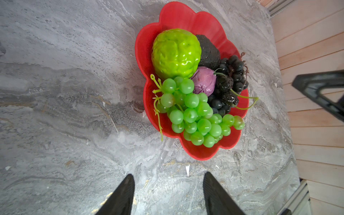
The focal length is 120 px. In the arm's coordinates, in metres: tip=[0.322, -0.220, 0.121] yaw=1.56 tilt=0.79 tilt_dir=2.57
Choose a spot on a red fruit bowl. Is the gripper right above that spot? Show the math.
Red fruit bowl: pixel (178, 15)
Going straight down, the gripper lands at: (133, 157)
Gap right in the image ≈ 0.051 m
Gap up in the image ≈ 0.219 m
Image right, in the arm's axes = (cos(yaw), sin(yaw)) = (cos(1.56), sin(1.56)) = (0.011, 1.000)
Image up, in the arm's axes = (-sin(yaw), cos(yaw)) = (-1.000, 0.011)
Move = gap right · image right + gap up · image up = 0.051 · (0.011, 1.000) + 0.219 · (-1.000, 0.011) = (-0.218, 0.053) m
New position = tip + move = (0.322, -0.220) + (-0.218, 0.053) = (0.104, -0.167) m
Length of the move = √((-0.218)² + 0.053²) = 0.224 m
Lined up (within 0.02 m)? 0.224 ≥ 0.02, so no
